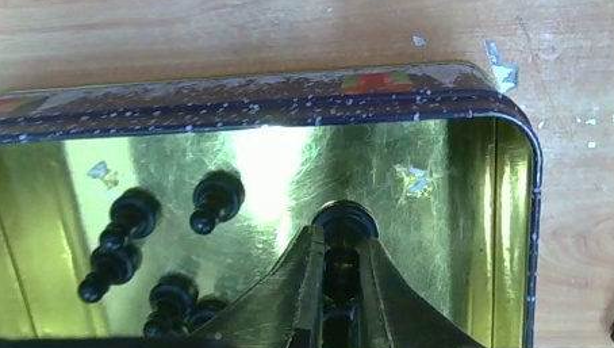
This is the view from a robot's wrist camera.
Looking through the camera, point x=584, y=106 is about 0.18 m away.
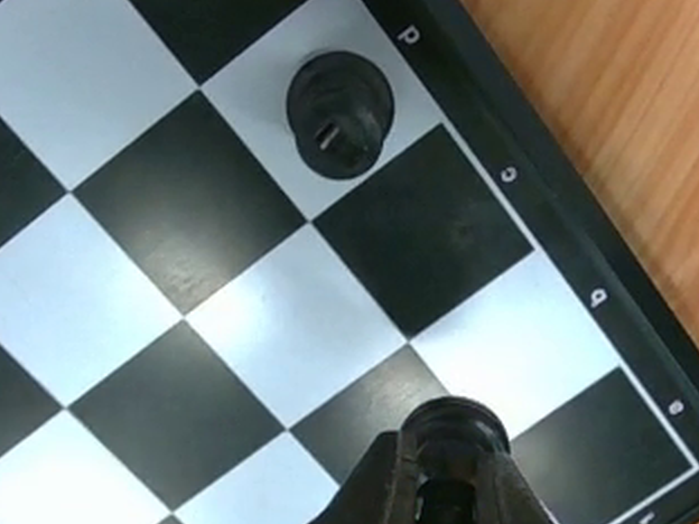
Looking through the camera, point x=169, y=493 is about 0.21 m away.
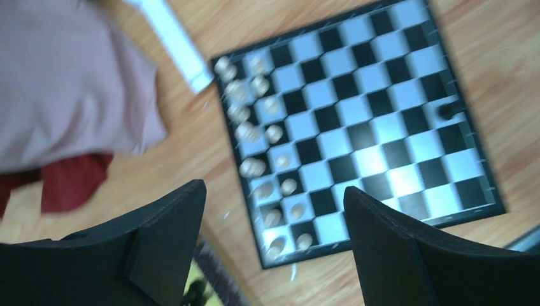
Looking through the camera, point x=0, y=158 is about 0.27 m away.
